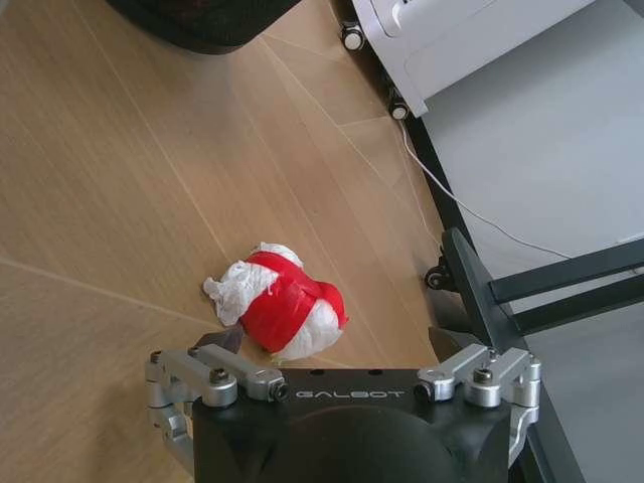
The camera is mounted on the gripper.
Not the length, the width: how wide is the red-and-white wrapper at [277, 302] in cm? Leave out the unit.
5.2

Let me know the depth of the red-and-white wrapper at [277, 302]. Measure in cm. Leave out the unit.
22.8

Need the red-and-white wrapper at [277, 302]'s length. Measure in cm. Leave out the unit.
7.7

